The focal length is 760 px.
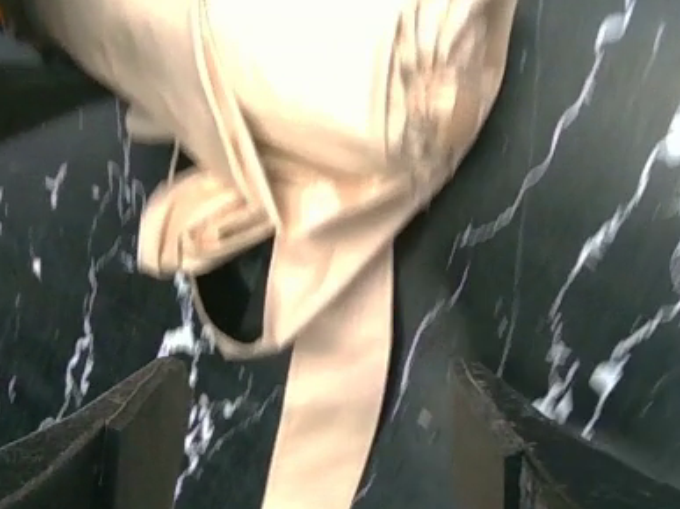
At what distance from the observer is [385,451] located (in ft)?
0.809

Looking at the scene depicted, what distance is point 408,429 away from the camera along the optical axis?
243 mm

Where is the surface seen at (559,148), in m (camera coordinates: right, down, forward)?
(0.064, -0.031, 0.220)

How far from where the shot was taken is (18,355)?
0.314 meters

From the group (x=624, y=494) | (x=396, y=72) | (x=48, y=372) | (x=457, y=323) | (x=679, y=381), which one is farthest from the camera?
(x=48, y=372)

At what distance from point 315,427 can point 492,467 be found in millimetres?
166

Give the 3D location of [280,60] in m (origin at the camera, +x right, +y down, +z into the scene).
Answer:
(-0.014, -0.047, 0.186)

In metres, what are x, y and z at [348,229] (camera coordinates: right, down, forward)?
(0.002, -0.007, 0.206)

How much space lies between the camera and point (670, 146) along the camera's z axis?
0.681 feet

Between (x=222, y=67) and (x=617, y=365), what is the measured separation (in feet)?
0.447

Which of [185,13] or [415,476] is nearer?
[185,13]

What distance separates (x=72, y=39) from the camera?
21.6cm

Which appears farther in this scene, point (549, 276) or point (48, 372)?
point (48, 372)

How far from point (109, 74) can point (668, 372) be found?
0.177 metres

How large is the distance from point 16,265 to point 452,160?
197mm

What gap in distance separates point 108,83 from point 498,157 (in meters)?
0.116

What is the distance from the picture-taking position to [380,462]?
248mm

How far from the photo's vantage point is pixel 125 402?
0.115m

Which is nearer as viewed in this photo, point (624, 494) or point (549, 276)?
point (624, 494)

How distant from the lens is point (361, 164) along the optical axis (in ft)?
0.620

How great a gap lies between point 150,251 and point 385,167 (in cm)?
8.2

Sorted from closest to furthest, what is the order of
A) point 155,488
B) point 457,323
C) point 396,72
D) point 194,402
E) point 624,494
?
point 624,494 → point 155,488 → point 396,72 → point 457,323 → point 194,402

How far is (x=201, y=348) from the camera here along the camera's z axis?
276 millimetres
